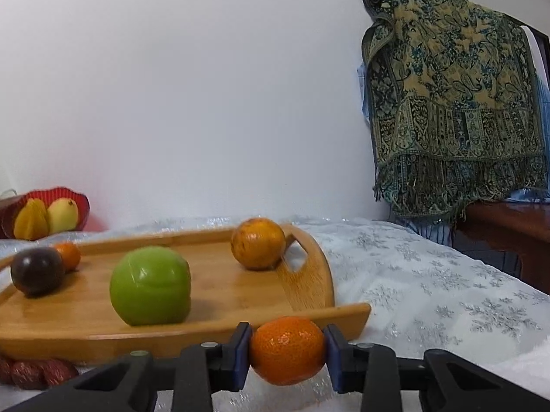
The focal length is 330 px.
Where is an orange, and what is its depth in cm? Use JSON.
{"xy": [286, 350], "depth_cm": 11.1}
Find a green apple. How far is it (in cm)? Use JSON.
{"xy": [150, 281], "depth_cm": 18.0}
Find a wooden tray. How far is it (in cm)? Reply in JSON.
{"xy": [222, 295], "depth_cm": 26.2}
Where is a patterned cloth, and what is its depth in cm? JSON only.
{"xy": [455, 110], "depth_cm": 67.4}
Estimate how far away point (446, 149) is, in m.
0.673
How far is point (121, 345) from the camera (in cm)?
17.0
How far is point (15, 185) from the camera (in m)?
0.636
